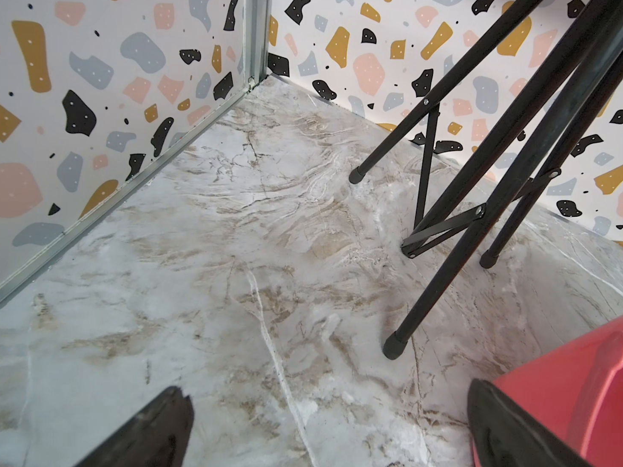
Measured from the camera, the closer of pixel (6, 447) and pixel (164, 417) is pixel (164, 417).
Measured from the camera, the closer of pixel (578, 287) and pixel (100, 454) is pixel (100, 454).
Measured from the camera, the closer of pixel (59, 107) and pixel (578, 138) is pixel (578, 138).
From where the picture was taken, pixel (519, 115) is about 0.200 m away.
The distance of pixel (6, 447) from pixel (59, 107) is about 0.259 m.
